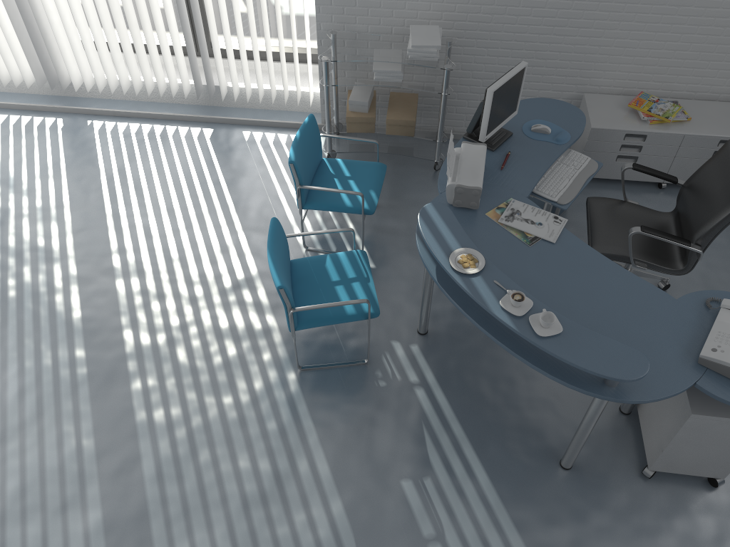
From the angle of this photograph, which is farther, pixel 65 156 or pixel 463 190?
pixel 65 156

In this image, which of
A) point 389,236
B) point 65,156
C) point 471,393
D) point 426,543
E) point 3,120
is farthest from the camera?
point 3,120

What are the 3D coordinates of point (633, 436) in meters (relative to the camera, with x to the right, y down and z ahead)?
(1.37, 0.84, 3.24)

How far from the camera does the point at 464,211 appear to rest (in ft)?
10.7

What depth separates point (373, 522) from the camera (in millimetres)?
2940

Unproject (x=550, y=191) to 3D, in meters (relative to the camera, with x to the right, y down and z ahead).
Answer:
(1.01, -0.44, 3.43)

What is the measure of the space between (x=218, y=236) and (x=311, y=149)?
87cm

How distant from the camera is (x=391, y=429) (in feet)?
10.7

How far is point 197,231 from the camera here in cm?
423

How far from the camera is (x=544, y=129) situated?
3690 millimetres

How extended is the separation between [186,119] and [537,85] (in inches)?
107

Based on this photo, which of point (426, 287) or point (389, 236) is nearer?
point (426, 287)

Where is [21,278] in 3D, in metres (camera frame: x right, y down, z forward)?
(-2.14, 0.03, 3.94)

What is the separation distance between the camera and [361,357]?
3.56m

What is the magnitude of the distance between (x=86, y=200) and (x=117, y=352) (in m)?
1.40

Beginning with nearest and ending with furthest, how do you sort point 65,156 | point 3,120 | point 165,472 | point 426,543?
point 426,543, point 165,472, point 65,156, point 3,120

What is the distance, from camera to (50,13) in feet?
15.2

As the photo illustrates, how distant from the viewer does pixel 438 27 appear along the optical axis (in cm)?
417

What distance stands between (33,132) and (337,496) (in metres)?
3.83

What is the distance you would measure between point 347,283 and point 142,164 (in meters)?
2.21

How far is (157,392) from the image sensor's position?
340 cm

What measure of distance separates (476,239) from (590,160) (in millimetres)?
1020

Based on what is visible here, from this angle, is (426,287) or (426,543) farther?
(426,287)
